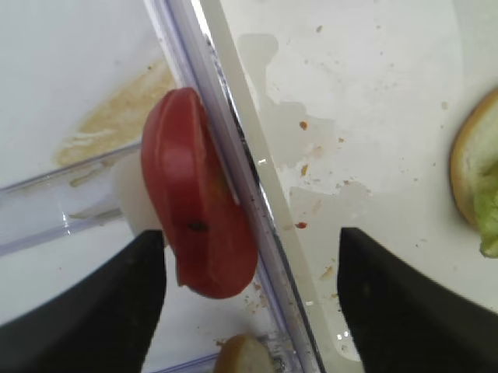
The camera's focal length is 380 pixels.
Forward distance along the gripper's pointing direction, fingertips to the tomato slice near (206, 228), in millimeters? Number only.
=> 18
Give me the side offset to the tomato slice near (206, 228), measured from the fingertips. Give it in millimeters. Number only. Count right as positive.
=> -17
